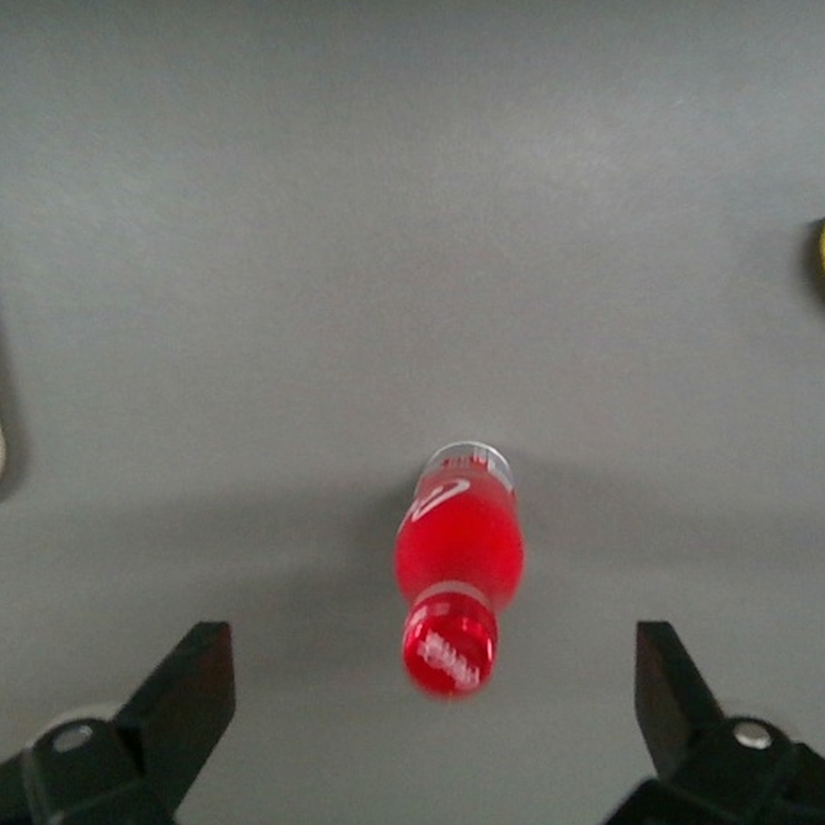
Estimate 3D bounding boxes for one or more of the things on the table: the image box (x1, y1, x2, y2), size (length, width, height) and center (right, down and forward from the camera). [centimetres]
red bottle: [396, 442, 523, 697], [4.4, 3.8, 18.5], [2.0, 4.5, 27.4] cm

